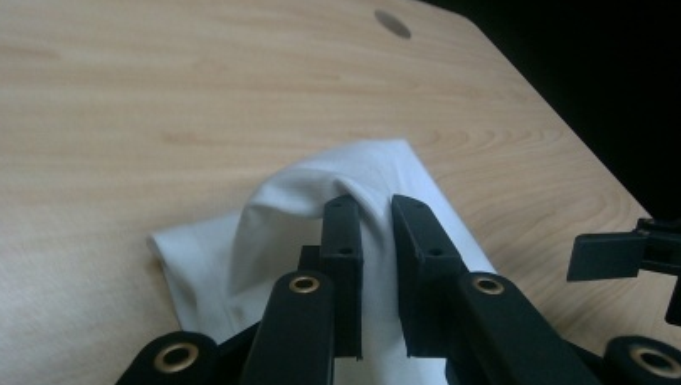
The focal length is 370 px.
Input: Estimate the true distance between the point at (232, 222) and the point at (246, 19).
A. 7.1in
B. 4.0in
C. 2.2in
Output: A.
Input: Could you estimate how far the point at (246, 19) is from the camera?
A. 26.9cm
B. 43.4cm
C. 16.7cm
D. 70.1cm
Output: A.
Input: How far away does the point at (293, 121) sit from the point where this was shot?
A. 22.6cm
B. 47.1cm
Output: A.
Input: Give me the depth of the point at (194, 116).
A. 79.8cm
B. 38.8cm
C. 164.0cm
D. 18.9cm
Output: D.
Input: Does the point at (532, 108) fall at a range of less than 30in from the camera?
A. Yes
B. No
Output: A.
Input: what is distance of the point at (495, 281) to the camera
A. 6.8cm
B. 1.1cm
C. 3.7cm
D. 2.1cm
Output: A.
